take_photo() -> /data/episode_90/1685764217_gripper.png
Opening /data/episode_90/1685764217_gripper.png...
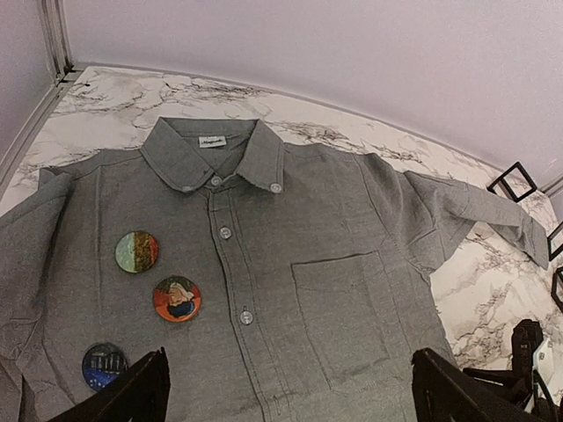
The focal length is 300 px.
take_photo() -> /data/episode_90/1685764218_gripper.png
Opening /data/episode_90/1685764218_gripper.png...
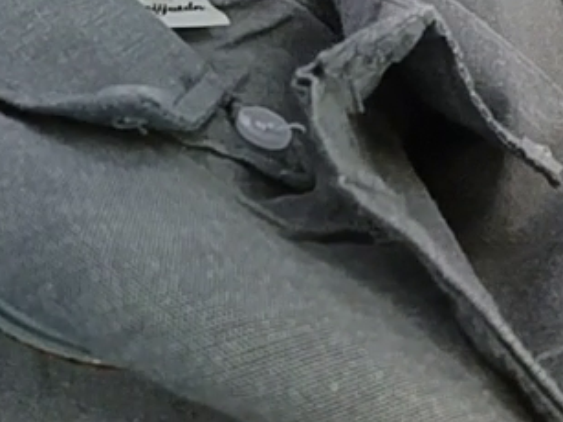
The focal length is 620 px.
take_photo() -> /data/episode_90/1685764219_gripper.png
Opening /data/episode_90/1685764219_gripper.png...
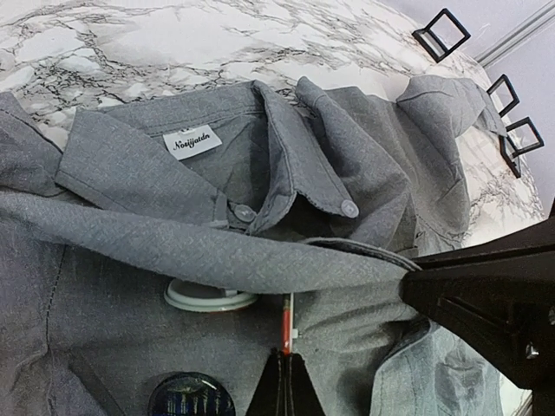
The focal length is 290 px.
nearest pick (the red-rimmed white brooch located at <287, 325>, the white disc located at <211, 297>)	red-rimmed white brooch
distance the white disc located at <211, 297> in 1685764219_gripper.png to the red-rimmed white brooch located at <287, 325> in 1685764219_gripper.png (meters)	0.043
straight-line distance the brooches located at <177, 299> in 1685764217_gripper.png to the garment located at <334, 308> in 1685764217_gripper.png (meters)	0.156
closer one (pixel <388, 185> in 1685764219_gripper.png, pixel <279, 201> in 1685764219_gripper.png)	pixel <279, 201> in 1685764219_gripper.png
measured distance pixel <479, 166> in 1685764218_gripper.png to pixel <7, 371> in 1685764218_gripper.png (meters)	0.143
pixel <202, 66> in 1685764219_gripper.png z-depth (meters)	0.205
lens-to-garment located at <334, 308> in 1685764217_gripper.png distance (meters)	0.292
